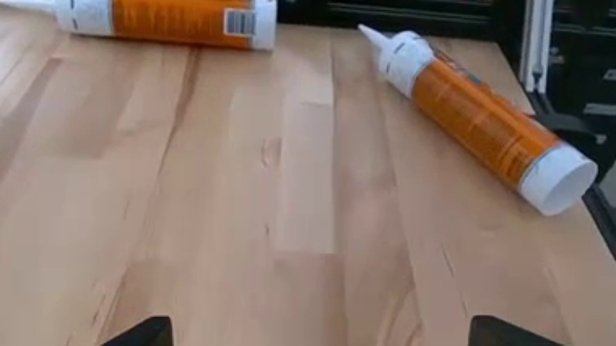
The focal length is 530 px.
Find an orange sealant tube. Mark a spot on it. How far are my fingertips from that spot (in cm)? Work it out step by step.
Where the fingertips would meet: pixel (326, 343), depth ≈ 11.0 cm
Orange sealant tube: pixel (538, 164), depth ≈ 37.9 cm
Forward = object depth − fingertip depth = 37.9 − 11.0 = 26.9 cm
Right of the fingertips ≈ 17.9 cm
Down from the fingertips ≈ -8.2 cm
Distance = √(forward² + right² + down²) = √(26.9² + 17.9² + (-8.2)²) = 33.3 cm
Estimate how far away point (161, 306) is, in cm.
32.1
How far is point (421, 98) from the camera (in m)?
0.468
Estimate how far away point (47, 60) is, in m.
0.507
